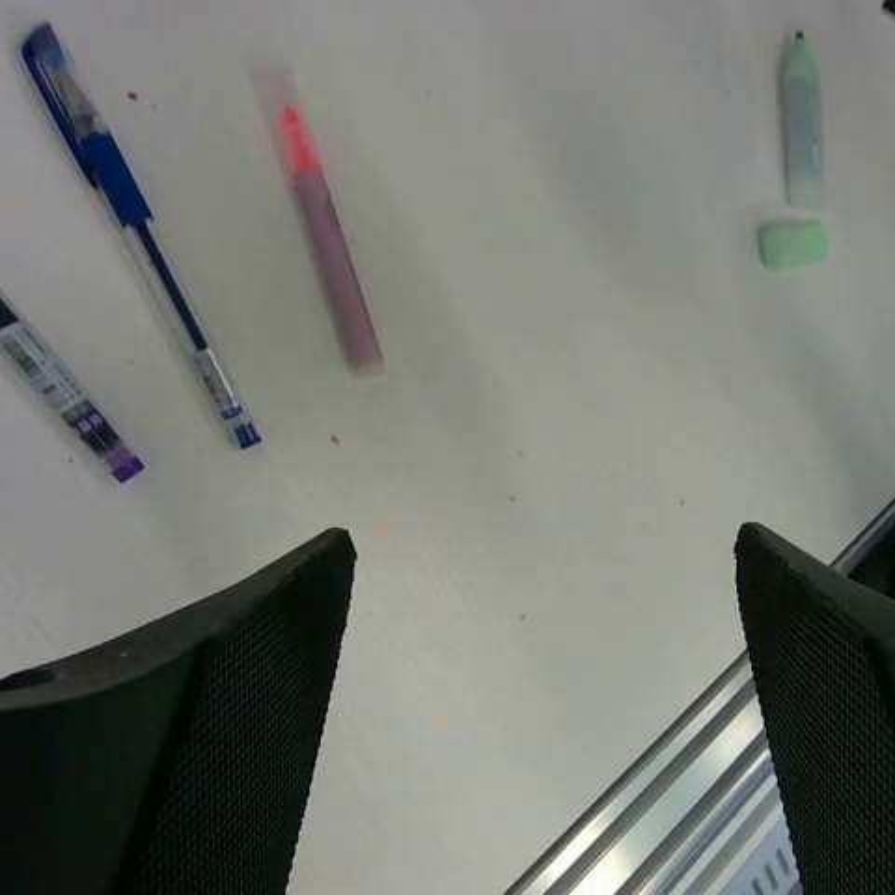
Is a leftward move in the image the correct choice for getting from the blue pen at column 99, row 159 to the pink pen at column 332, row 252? no
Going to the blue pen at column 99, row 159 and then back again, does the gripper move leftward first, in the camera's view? yes
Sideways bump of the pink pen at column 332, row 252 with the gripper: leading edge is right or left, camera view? left
